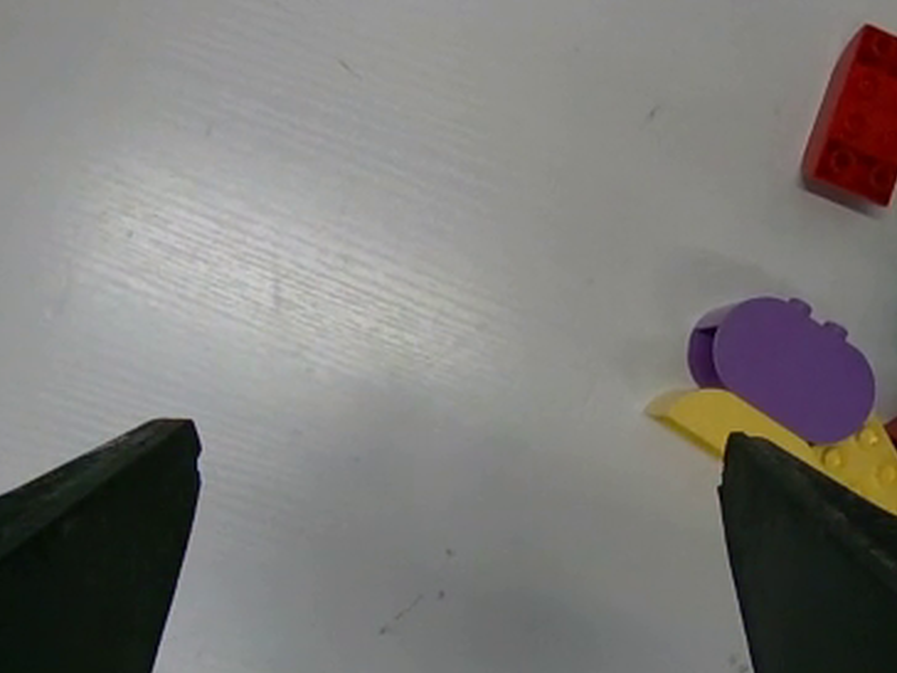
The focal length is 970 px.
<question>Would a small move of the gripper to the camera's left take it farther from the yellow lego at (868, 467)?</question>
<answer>yes</answer>
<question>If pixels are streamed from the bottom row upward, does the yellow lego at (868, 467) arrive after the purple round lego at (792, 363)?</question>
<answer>no</answer>
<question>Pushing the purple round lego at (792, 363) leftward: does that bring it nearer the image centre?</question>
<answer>yes</answer>
